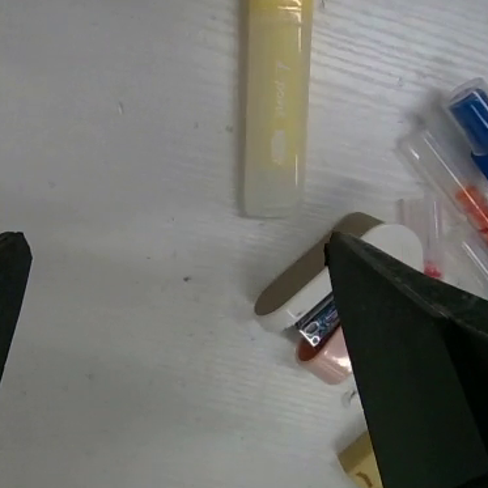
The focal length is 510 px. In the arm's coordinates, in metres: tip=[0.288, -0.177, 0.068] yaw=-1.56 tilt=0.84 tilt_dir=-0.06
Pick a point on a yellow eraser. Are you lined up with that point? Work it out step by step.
Yellow eraser: at (357, 461)
Spot straight below the gripper: (172, 221)
Error right in the image ≈ 0.075 m
Error up in the image ≈ -0.101 m
Image right, in the arm's axes = (cos(yaw), sin(yaw)) = (cos(-1.56), sin(-1.56)) = (0.011, -1.000)
Image up, in the arm's axes = (-sin(yaw), cos(yaw)) = (1.000, 0.011)
Move = error right * image right + error up * image up = 0.075 * (0.011, -1.000) + (-0.101) * (1.000, 0.011) = (-0.100, -0.076) m
New position = tip + move = (0.288, -0.177) + (-0.100, -0.076) = (0.188, -0.253) m
Length of the move = sqrt((-0.100)^2 + (-0.076)^2) = 0.126 m
Lined up (within 0.02 m)? 0.126 >= 0.02, so no
